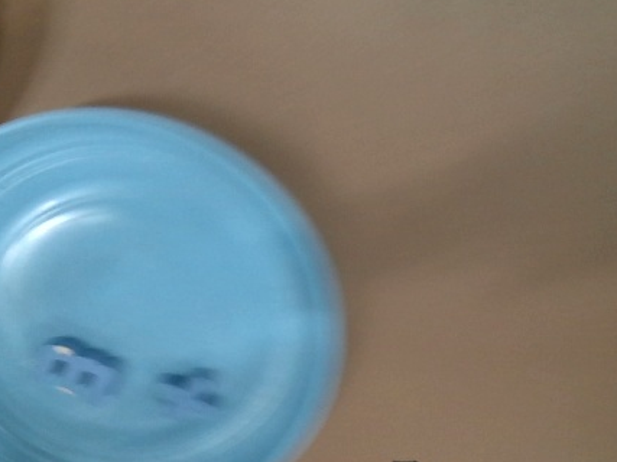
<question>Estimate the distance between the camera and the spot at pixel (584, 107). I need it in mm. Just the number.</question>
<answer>259</answer>
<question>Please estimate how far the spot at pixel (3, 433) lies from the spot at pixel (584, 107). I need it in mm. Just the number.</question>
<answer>314</answer>
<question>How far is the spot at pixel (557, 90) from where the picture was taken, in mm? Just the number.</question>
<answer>256</answer>
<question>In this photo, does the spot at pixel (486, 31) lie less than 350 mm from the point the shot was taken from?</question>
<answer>yes</answer>
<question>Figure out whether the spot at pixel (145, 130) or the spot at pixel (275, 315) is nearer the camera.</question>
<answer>spot at pixel (145, 130)</answer>
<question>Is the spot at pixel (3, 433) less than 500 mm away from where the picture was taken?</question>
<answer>yes</answer>
